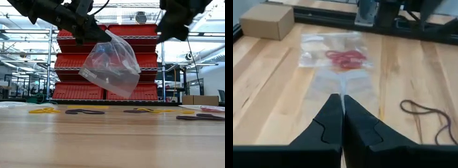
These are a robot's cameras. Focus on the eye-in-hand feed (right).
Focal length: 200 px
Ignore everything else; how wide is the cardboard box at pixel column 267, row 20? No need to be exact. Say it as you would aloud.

One hundred forty millimetres.

